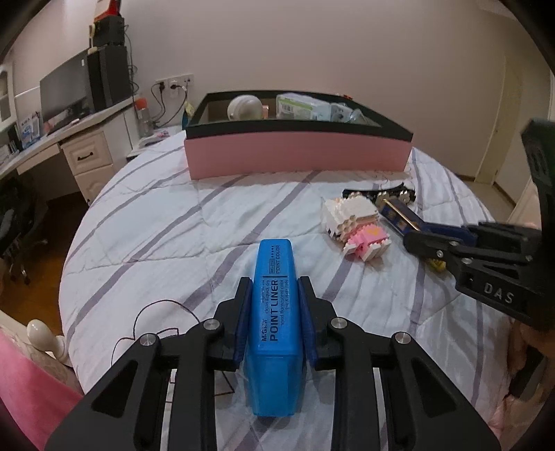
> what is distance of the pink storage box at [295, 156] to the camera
About 21.8 cm
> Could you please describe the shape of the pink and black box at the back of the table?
It is a rectangular box with an open top.
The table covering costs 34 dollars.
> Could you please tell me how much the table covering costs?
34 dollars
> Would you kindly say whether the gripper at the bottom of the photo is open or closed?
The gripper's black fingers are open, with a gap between them.
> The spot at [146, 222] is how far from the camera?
About 15.9 cm
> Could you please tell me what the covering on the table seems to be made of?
Striped fabric
